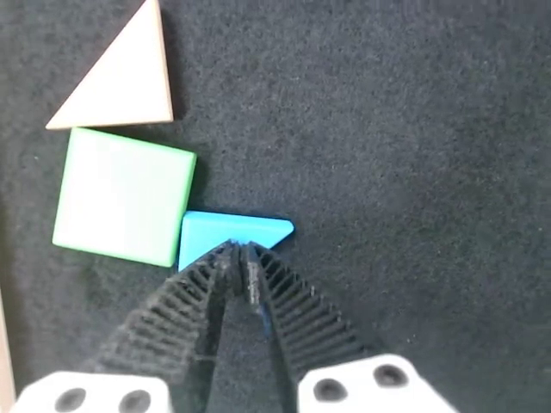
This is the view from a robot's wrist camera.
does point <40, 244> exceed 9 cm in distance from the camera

Yes.

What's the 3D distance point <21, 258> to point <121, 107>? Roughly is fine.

Around 6 cm.

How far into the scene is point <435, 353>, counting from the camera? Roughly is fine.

It's roughly 14 cm from the lens.

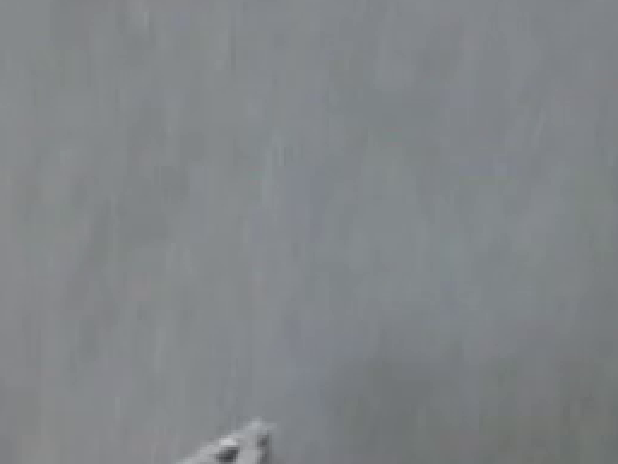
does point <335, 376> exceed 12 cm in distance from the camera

Yes.

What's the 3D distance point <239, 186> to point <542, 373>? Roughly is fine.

Around 6 cm.

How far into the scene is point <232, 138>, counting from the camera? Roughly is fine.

It's roughly 19 cm from the lens.

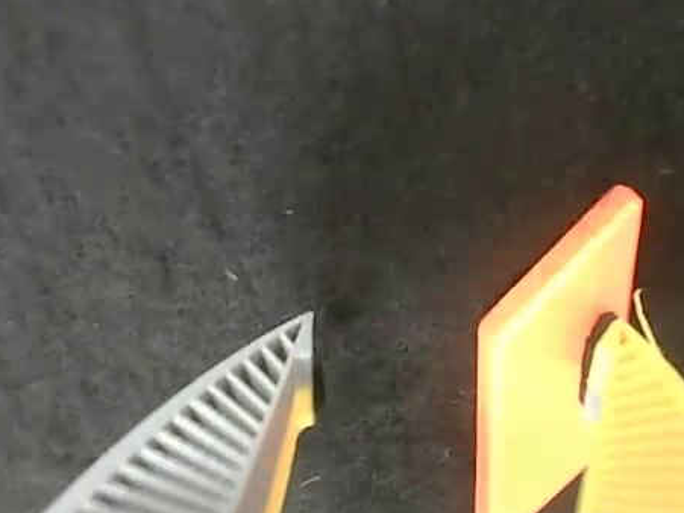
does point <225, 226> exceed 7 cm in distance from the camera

Yes.

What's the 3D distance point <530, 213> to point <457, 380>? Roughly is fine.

Around 4 cm.

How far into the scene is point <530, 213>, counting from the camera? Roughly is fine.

It's roughly 12 cm from the lens.

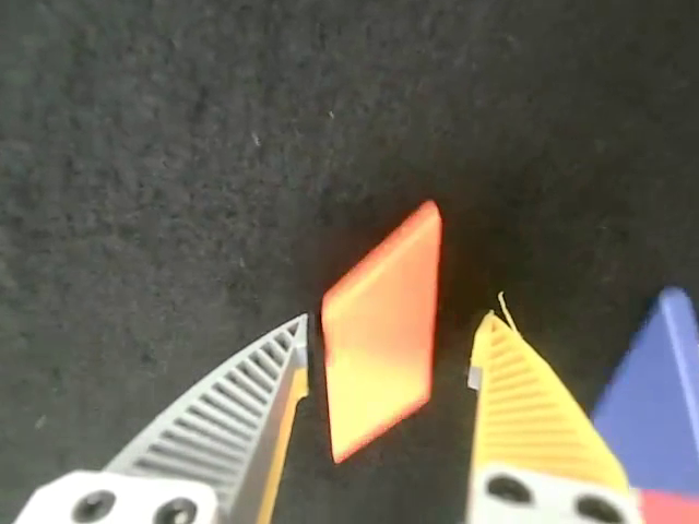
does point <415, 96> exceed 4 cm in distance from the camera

Yes.

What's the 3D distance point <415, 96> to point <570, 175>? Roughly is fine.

Around 4 cm.

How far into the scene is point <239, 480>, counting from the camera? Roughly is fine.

It's roughly 8 cm from the lens.

